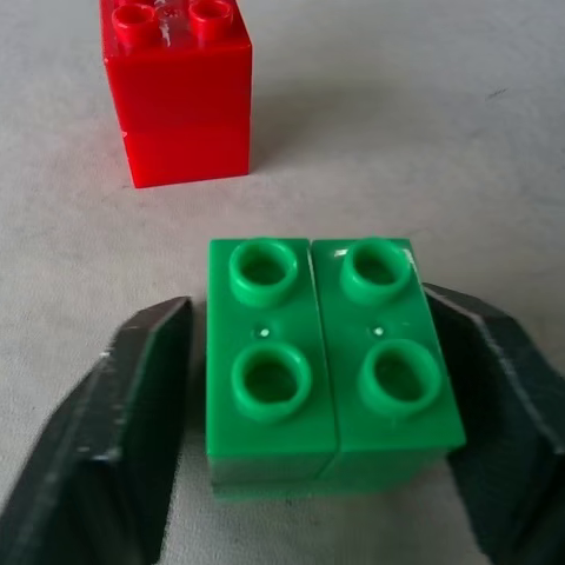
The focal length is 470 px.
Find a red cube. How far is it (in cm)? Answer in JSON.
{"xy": [183, 95], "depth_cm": 10.3}
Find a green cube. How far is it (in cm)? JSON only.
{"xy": [330, 366], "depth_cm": 7.1}
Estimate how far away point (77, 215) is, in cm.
11.9
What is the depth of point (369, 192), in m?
0.126
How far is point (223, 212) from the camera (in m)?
0.121
